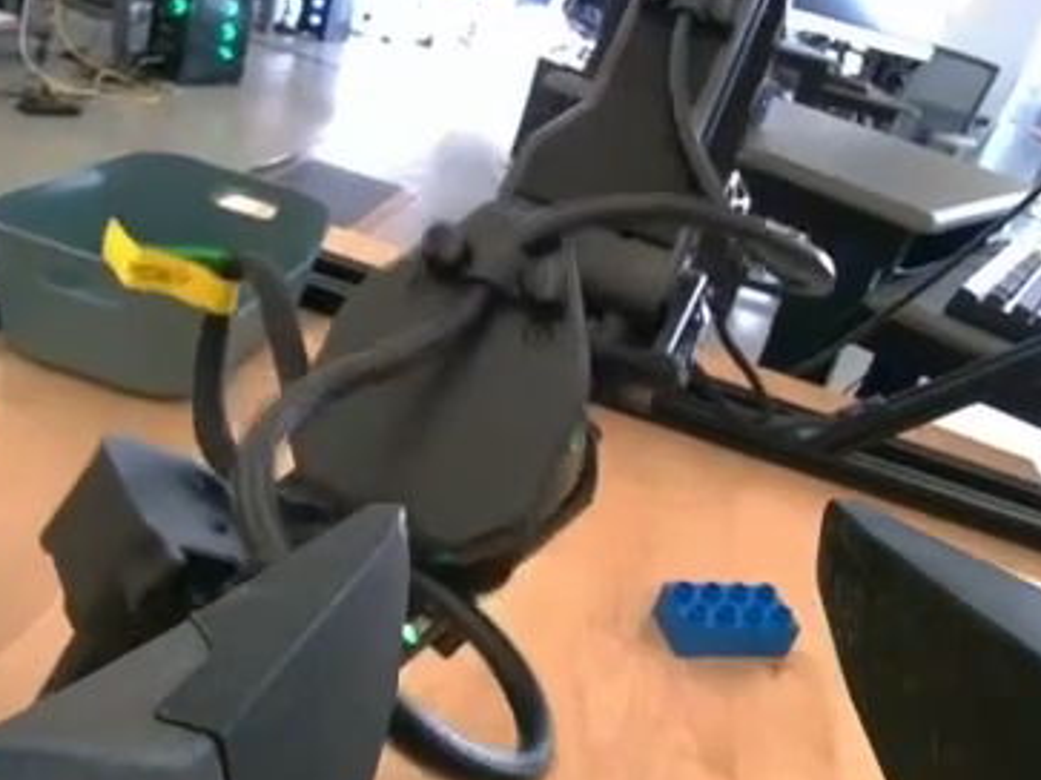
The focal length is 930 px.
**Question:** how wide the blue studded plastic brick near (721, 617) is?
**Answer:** 3.5 centimeters

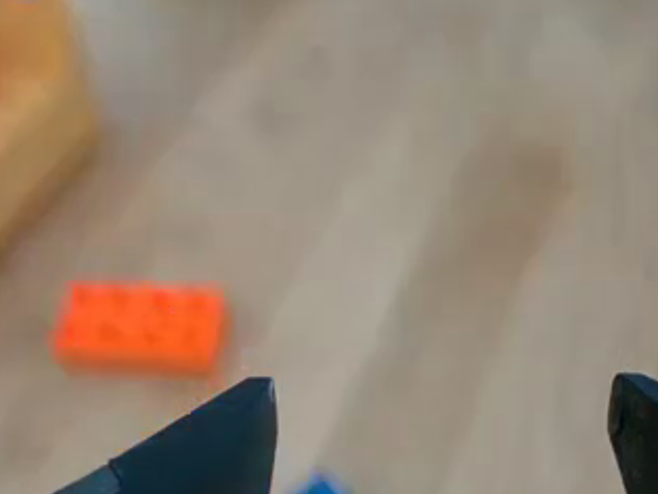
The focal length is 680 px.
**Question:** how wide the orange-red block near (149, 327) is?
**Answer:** 3.4 centimeters

